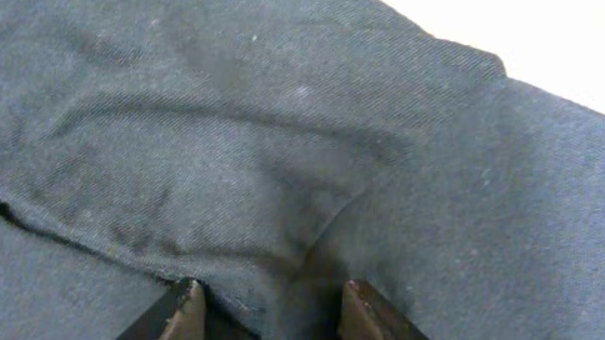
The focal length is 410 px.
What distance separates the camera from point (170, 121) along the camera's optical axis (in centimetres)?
9.7

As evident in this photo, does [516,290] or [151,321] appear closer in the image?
[151,321]

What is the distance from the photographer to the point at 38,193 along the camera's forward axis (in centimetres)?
9.4

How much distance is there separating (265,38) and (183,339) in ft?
0.228

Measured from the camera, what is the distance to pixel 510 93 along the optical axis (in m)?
0.102

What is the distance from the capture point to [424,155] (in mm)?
98

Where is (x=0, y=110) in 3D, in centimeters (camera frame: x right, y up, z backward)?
(-7.6, 1.5, -9.5)

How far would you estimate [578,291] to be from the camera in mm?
98

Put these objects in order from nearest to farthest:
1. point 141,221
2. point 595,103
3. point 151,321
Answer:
point 151,321 → point 141,221 → point 595,103

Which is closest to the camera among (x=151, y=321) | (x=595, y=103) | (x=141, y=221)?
(x=151, y=321)

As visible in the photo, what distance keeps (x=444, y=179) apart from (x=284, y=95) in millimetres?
42

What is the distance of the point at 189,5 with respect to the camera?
0.101 meters

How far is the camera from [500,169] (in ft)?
0.325

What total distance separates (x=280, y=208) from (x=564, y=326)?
0.069 metres

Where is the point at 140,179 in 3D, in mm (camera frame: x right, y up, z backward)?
(-39, -2, -96)

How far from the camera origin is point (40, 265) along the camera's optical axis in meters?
0.094

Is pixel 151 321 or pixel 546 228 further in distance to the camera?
pixel 546 228

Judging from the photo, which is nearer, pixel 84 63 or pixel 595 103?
pixel 84 63

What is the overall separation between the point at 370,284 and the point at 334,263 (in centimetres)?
1.1

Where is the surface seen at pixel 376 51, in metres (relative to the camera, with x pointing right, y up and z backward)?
(0.017, 0.028, -0.097)

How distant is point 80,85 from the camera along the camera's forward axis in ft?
0.318

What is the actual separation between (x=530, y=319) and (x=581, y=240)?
2.2cm

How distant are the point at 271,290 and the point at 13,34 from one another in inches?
3.68
